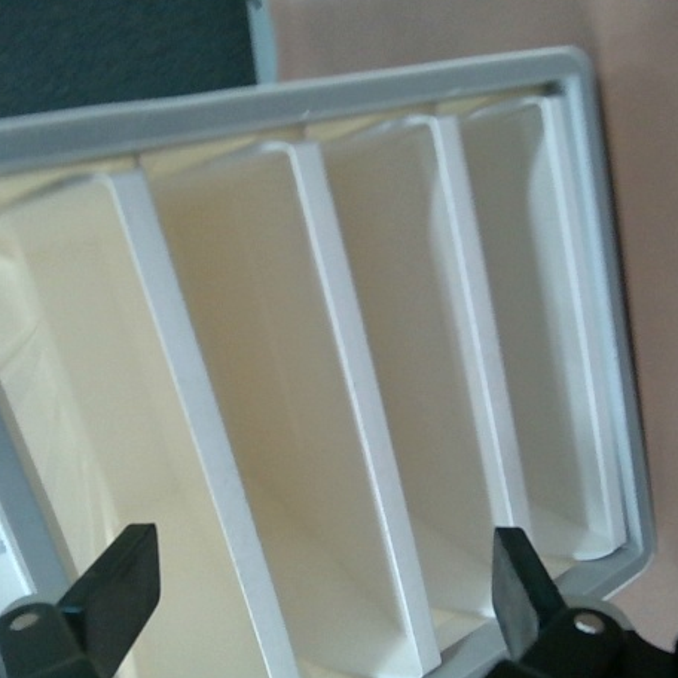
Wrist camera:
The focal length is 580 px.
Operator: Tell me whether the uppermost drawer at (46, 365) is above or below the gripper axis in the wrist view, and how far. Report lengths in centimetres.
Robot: Up by 4.7 centimetres.
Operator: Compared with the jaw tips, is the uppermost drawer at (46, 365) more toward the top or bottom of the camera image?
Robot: Top.
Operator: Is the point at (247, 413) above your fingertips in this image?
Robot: Yep.
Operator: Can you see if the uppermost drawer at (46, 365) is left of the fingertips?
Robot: Yep.
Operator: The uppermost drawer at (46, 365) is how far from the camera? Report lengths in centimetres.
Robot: 22.3 centimetres.
